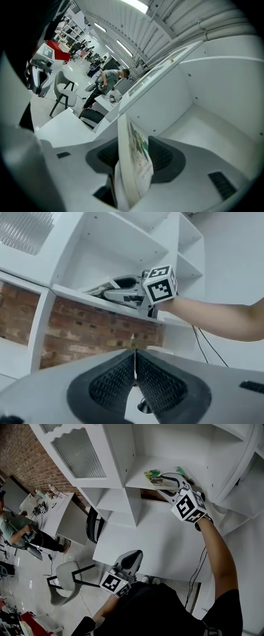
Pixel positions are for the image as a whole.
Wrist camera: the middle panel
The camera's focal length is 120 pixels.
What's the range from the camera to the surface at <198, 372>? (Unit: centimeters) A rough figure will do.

~7 cm

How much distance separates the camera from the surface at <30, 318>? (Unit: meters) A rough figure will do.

~0.47 m

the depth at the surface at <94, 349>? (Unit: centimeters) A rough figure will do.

~65 cm

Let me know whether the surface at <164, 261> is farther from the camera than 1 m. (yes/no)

no

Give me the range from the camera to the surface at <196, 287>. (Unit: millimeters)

~639 mm

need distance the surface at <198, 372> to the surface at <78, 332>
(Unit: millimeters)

~616 mm

